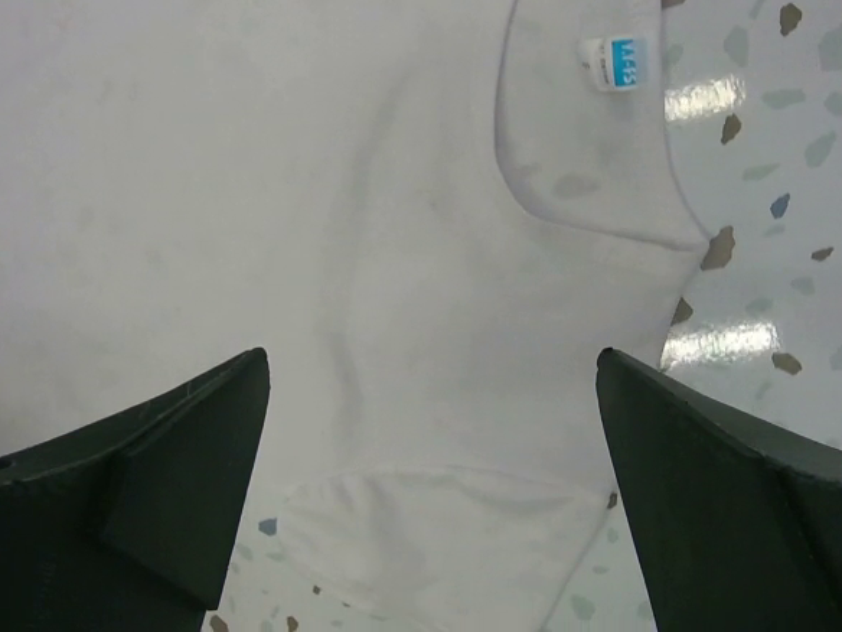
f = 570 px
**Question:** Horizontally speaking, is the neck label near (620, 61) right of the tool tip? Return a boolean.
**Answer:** true

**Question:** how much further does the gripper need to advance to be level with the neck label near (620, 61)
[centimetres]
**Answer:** 16.7 cm

